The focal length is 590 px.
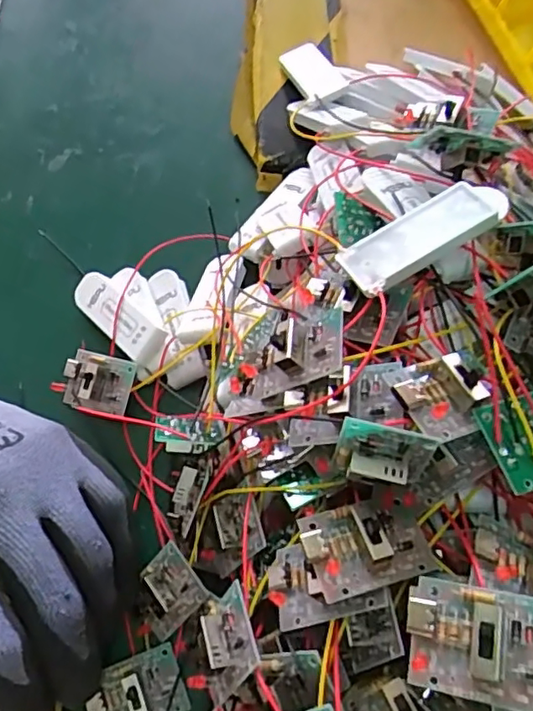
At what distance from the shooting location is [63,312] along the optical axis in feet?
0.97

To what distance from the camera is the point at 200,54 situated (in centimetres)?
34.9

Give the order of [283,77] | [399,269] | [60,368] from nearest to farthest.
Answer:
1. [399,269]
2. [60,368]
3. [283,77]

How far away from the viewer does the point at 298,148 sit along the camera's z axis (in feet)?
0.98

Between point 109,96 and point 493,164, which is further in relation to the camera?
point 109,96

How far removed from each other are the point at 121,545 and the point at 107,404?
2.75 inches

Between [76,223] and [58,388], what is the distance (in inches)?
3.77

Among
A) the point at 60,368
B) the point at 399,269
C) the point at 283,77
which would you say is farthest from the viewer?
the point at 283,77

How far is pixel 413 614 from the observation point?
15.2 centimetres

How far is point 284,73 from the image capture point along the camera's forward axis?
1.032 feet

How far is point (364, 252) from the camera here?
196 mm

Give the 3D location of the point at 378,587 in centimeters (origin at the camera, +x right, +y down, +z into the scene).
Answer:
(3.2, 6.6, 16.7)

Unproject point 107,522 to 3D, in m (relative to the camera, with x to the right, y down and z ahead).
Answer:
(-0.060, 0.063, 0.222)

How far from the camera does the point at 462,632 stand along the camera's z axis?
0.15 meters

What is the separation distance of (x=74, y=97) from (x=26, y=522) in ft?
0.83

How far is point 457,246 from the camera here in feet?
0.63

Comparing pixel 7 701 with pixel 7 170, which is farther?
pixel 7 170

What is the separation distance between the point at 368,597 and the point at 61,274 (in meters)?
0.22

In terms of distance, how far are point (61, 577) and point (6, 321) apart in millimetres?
146

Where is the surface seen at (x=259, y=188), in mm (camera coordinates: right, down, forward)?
(-4, -88, 313)

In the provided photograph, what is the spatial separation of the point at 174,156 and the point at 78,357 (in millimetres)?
127

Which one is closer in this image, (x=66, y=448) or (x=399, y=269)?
(x=399, y=269)

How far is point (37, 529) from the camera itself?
203 mm
